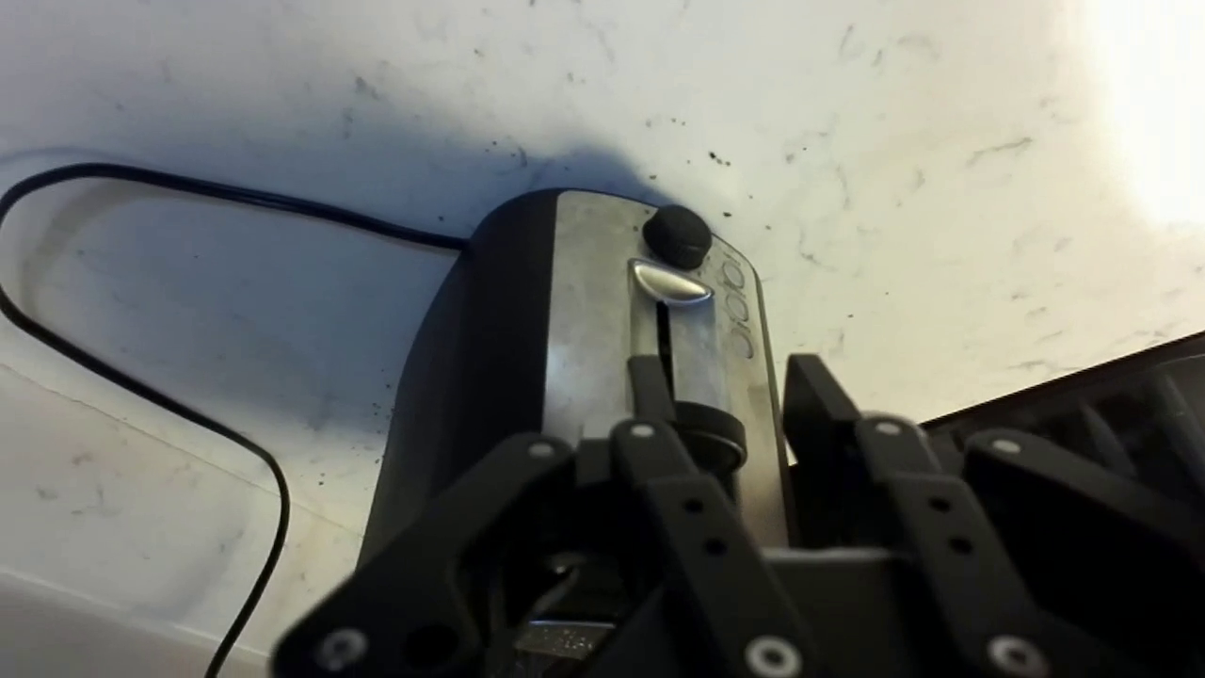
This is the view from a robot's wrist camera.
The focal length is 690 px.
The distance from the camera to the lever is 22 centimeters.
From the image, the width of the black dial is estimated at 3 centimeters.
